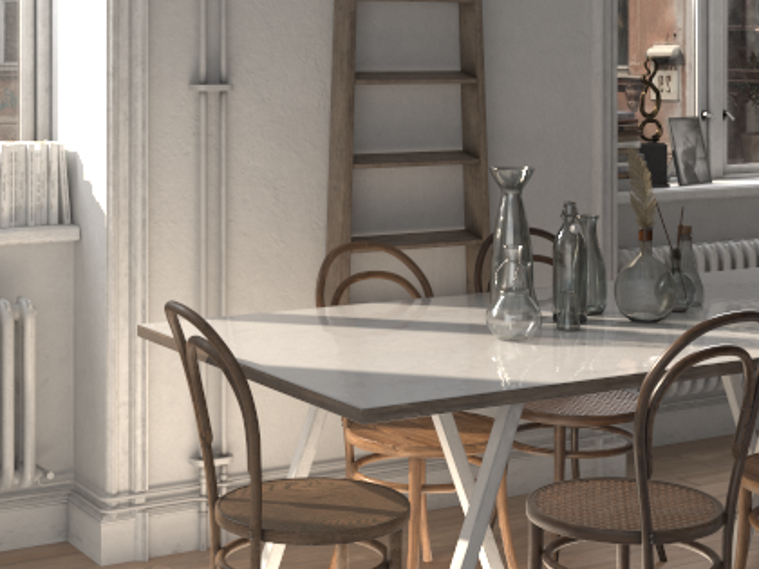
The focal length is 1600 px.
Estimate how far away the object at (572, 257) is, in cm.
403.8
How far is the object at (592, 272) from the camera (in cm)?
415.8
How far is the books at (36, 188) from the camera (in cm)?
485.5
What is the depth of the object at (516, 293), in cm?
379.3
